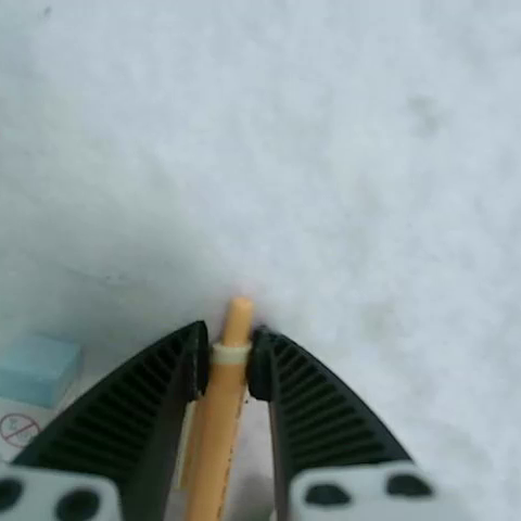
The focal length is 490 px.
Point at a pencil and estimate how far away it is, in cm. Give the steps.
Position in the image: (217, 435)
Endpoints: (203, 406), (240, 413)
Apparent size = sqrt((240 - 203)^2 + (413 - 406)^2) = 38 px
Physical size ≈ 1.0 cm
Depth = focal length * physical size / apparent size = 490 * 1.0 / 38 = 12.9 cm
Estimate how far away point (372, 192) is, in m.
0.124
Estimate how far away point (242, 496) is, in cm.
16.4
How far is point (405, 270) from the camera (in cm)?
13.1
